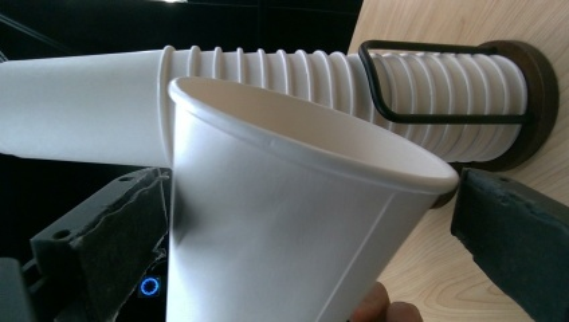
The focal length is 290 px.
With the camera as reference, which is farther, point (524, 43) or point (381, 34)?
point (381, 34)

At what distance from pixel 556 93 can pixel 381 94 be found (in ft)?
0.391

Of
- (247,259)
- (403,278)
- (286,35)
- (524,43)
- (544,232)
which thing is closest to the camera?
(544,232)

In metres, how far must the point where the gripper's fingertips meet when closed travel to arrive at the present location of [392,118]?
0.095

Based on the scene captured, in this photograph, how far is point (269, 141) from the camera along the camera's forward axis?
2.58 inches

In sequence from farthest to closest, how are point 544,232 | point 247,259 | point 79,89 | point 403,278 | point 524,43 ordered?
point 403,278 > point 524,43 > point 79,89 > point 247,259 > point 544,232

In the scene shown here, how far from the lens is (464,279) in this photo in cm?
28.5

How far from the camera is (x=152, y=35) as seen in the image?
4.417 ft

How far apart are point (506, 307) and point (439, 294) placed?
0.095 meters

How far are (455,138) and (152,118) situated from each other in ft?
0.660

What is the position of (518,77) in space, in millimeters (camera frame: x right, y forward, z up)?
(164, 202, 58)

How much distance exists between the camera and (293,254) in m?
0.079

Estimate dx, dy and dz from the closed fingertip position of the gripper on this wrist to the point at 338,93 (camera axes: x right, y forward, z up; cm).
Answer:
(2.6, 7.4, 5.0)

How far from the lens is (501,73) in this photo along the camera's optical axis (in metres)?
0.203

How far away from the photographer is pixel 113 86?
0.173 m

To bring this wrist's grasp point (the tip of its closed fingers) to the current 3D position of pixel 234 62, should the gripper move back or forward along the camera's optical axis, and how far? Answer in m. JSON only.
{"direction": "forward", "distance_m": 0.074}

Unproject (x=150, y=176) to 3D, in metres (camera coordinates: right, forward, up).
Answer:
(-0.037, 0.082, -0.004)

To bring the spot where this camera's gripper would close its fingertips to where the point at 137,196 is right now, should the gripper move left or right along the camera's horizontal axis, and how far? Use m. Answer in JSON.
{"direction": "left", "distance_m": 0.045}

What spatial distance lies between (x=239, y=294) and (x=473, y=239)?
68 millimetres

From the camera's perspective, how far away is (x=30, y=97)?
17.3 centimetres

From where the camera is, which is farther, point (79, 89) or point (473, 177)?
point (79, 89)

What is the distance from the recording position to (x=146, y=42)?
136.0cm

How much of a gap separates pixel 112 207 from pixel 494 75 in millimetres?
241

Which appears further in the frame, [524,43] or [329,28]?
[329,28]

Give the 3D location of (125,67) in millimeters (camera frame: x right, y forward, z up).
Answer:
(-97, 178, 57)

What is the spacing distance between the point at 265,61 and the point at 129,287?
6.12 inches

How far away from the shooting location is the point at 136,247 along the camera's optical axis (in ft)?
0.229
